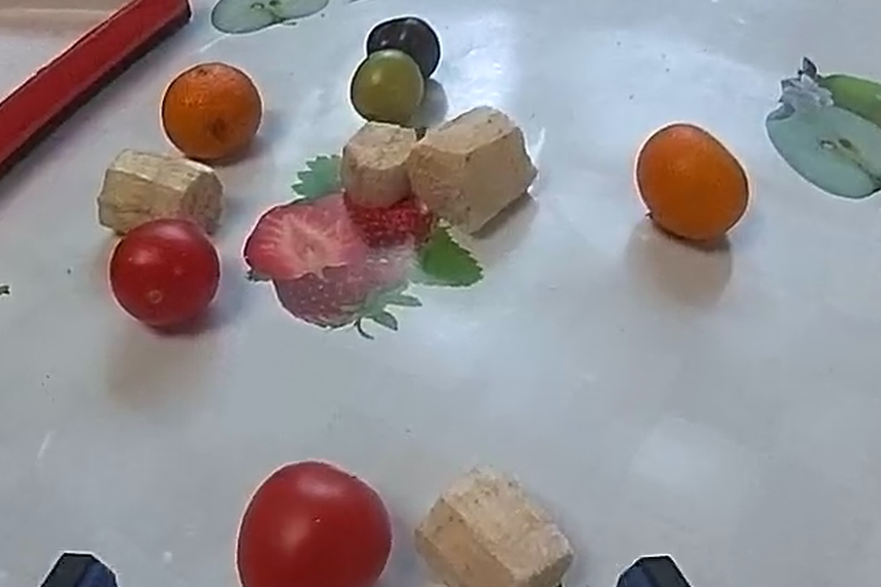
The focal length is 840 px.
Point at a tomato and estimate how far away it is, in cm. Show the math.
Position in the image: (313, 543)
Endpoints: (244, 512), (379, 579)
Size in pixels = sqrt((379 - 244)^2 + (579 - 512)^2) = 151 px
Physical size ≈ 3.0 cm
Depth = focal length * physical size / size in pixels = 840 * 3.0 / 151 = 16.7 cm
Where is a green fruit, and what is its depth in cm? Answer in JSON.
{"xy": [388, 86], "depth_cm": 28.1}
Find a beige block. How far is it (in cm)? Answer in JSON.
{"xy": [495, 543], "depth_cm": 16.0}
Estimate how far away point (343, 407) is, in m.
0.214
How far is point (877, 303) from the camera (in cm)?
21.4
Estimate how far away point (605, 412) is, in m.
0.203
